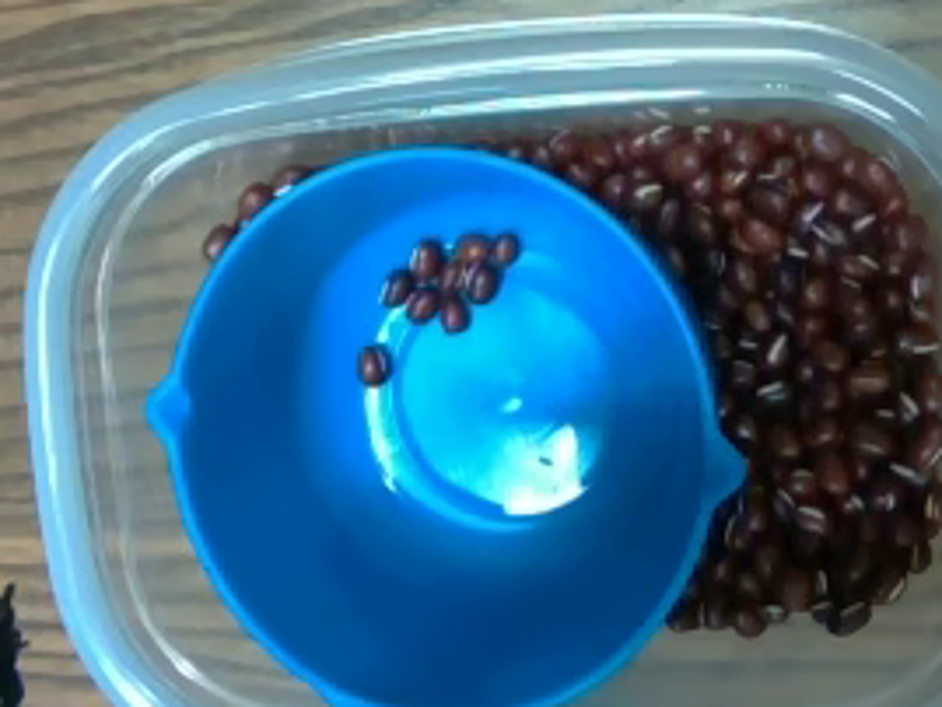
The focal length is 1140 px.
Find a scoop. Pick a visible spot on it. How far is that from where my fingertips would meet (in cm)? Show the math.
Where the fingertips would meet: pixel (576, 660), depth ≈ 9.5 cm
Scoop: pixel (442, 523), depth ≈ 21.8 cm
Ahead = object depth - fingertip depth = 21.8 - 9.5 = 12.3 cm
Right of the fingertips ≈ -2.6 cm
Down from the fingertips ≈ 1.9 cm
Total distance = sqrt(ahead^2 + right^2 + down^2) = sqrt(12.3^2 + (-2.6)^2 + 1.9^2) = 12.7 cm
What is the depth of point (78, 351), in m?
0.18
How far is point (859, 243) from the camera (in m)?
0.19
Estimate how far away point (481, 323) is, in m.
0.22
